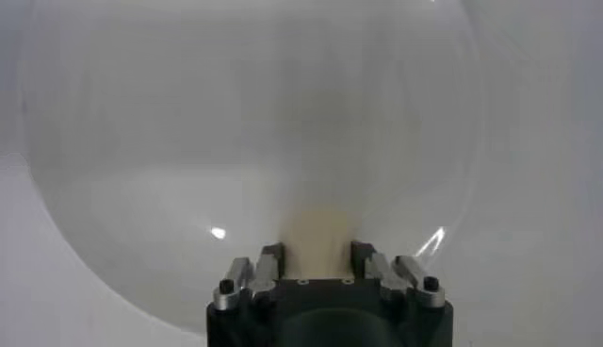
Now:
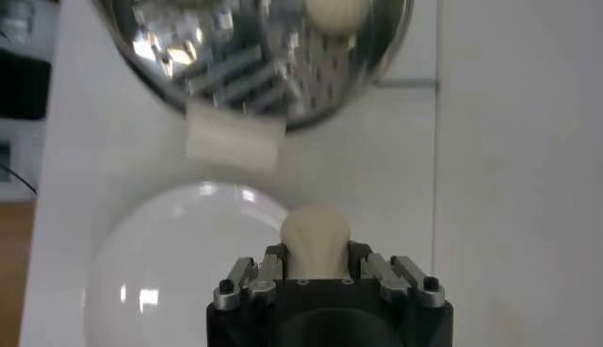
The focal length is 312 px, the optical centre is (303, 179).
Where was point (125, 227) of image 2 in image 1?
out of view
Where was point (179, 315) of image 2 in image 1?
[214, 162]
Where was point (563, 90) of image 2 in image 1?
out of view
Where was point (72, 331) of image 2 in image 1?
[29, 197]
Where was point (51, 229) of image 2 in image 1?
out of view
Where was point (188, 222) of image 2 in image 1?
out of view
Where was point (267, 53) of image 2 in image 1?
out of view
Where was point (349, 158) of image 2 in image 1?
out of view
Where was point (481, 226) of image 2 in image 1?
out of view
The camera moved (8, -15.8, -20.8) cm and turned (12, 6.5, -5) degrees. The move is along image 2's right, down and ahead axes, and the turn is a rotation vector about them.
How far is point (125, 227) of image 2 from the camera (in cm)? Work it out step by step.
Same point in image 1: out of view, so can't triangulate
Depth ≈ 40.0 cm
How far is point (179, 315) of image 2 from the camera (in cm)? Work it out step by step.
Same point in image 1: (214, 162)
Lens distortion: small
Corrected for the turn = (214, 162) rotated by (-12, -6.5, 5) degrees = (172, 219)
Shift in y = 219 − 315 = -96 px
Pixels from centre = 219 − 179 = 40 px
Depth = (focal length × move down − pixels from centre × move ahead) ÷ shift = (312 × (-15.8) − 40 × (-20.8)) ÷ (-96) = (-4929.6 − (-832)) ÷ (-96) = -4097.6 ÷ (-96) = 42.7 cm
